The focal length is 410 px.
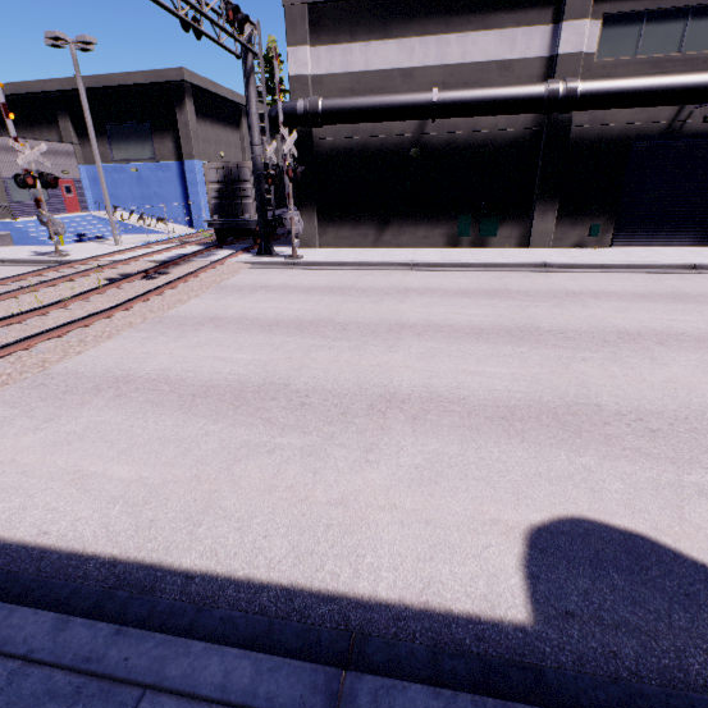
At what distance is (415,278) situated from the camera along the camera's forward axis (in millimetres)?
15116

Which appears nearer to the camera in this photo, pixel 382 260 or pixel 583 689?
pixel 583 689

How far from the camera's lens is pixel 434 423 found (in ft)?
19.8

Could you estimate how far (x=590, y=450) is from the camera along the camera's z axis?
5434 millimetres

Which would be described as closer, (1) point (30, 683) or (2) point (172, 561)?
(1) point (30, 683)

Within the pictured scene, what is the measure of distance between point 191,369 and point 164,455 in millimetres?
2820

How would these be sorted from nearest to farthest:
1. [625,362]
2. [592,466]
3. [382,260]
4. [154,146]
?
[592,466] < [625,362] < [382,260] < [154,146]

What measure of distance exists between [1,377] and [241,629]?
289 inches

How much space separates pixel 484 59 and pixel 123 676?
21.3 m

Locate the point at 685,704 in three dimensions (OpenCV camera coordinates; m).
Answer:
(2.16, 2.29, 2.75)

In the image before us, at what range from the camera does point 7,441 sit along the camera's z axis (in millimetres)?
5662

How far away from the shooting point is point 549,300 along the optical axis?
39.7 ft

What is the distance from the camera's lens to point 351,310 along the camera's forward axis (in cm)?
1145

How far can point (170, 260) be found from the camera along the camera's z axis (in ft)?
56.7

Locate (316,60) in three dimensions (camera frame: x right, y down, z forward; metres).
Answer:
(-1.65, -12.81, 17.92)

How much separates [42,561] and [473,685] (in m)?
3.94

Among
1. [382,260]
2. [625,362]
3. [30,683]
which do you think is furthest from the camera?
[382,260]

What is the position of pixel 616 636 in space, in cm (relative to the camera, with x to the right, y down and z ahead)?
(201, 218, 322)

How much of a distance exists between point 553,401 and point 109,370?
26.5 feet

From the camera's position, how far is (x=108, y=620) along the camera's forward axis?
10.6 ft

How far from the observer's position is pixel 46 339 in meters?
9.15

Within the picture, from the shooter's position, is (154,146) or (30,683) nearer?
(30,683)

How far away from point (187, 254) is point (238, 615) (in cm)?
1815
